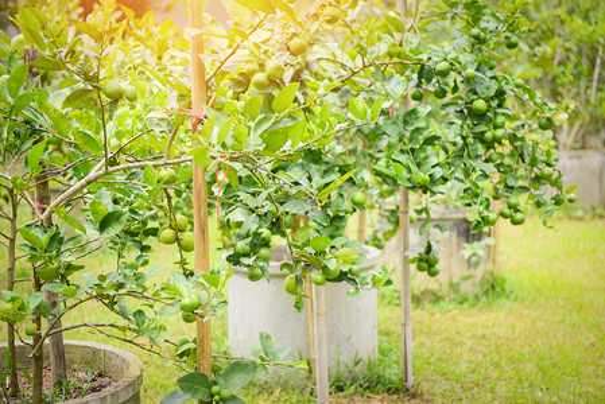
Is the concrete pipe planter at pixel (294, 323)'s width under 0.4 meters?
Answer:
no
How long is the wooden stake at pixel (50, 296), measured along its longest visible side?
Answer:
It's 1.32 meters long.
